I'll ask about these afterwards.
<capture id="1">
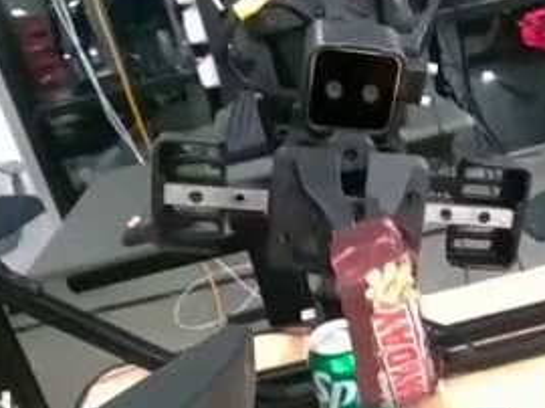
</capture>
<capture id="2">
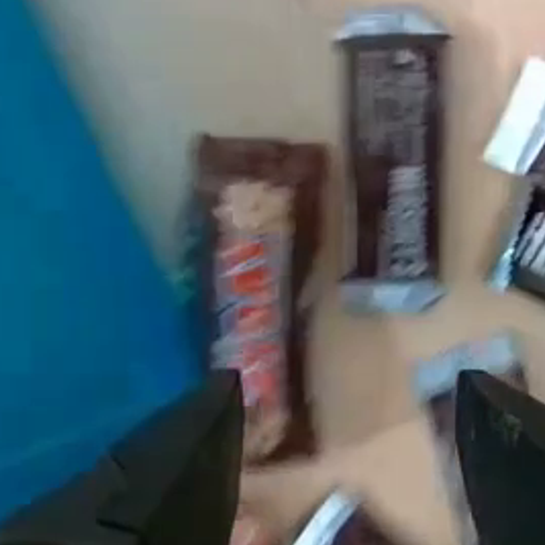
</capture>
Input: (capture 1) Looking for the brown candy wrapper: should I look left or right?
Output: Right
